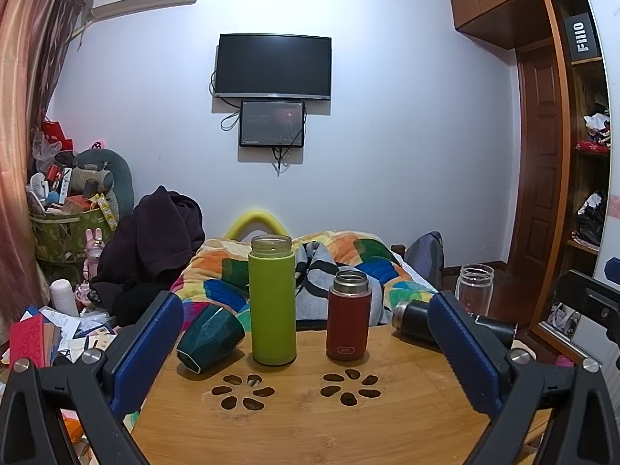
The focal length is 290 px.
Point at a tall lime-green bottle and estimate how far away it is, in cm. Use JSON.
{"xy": [272, 301], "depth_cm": 36.4}
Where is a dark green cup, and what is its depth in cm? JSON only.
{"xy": [209, 339], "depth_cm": 34.5}
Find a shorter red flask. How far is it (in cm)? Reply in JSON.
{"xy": [349, 315], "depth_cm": 37.7}
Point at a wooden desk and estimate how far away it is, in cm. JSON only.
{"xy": [306, 441], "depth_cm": 23.2}
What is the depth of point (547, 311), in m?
1.208
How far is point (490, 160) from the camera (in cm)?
211.1
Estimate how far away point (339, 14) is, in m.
1.741
